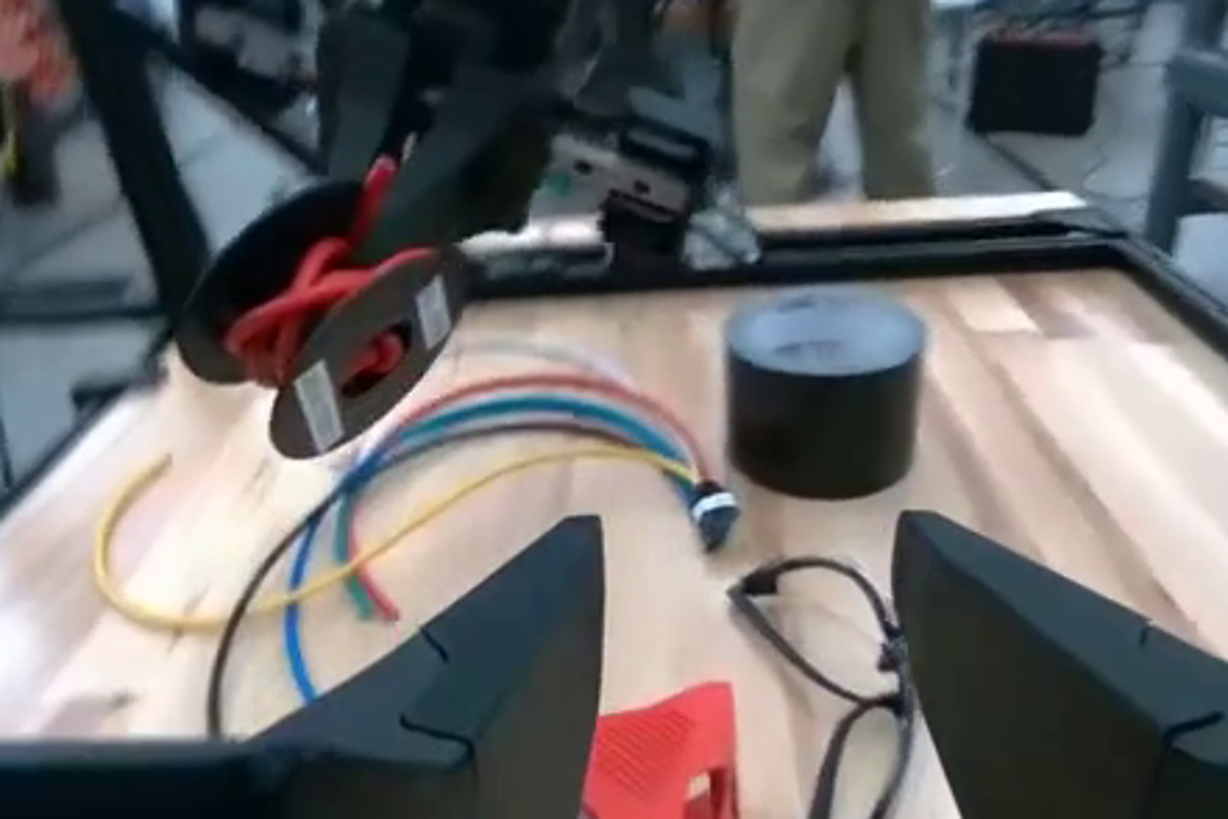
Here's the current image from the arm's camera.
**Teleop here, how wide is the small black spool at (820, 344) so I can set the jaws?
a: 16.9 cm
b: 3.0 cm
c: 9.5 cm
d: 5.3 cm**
c

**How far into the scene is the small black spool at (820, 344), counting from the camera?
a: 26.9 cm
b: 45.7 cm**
b

